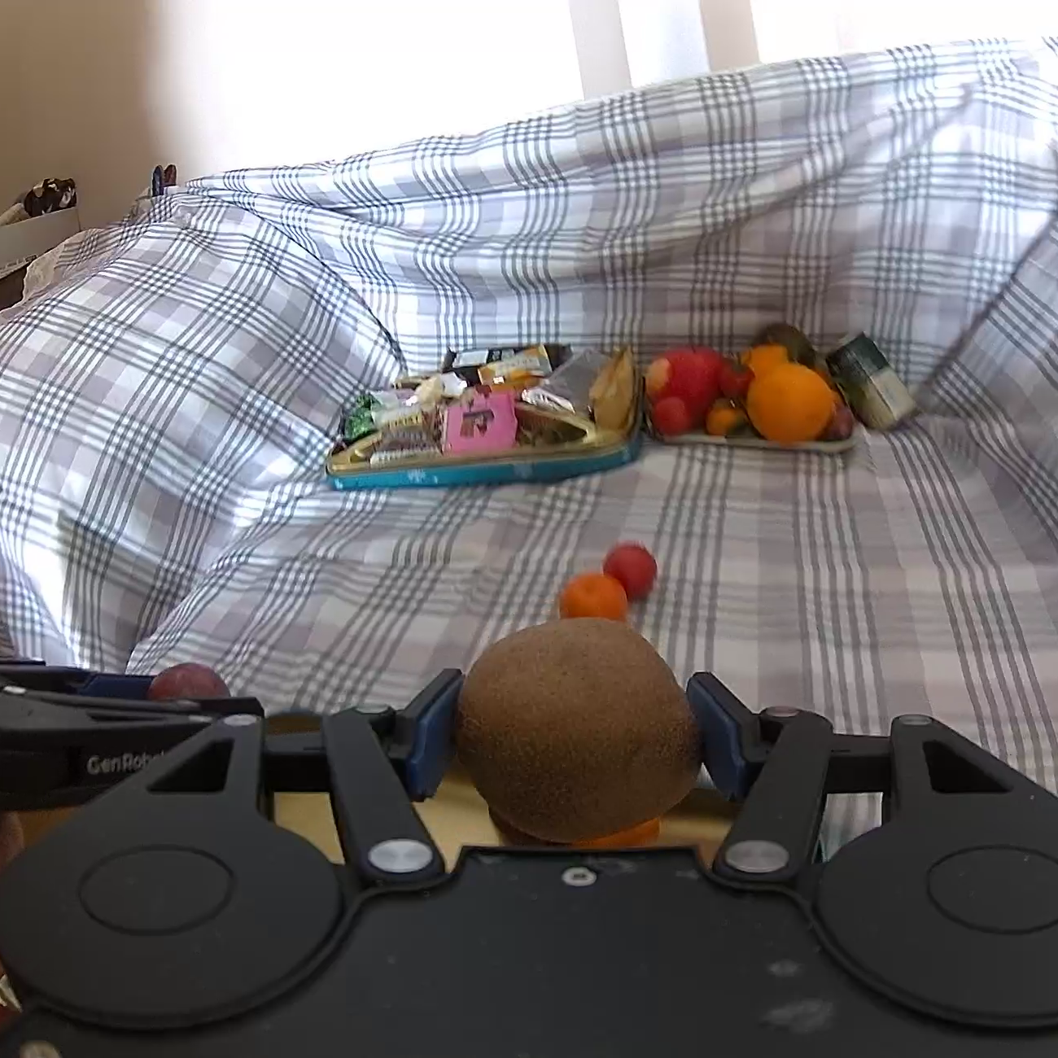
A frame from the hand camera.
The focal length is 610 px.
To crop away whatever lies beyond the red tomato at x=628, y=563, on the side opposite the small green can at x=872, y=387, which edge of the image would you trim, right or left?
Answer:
Left.
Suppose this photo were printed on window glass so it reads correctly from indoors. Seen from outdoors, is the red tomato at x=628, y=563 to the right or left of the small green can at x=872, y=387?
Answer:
Right.
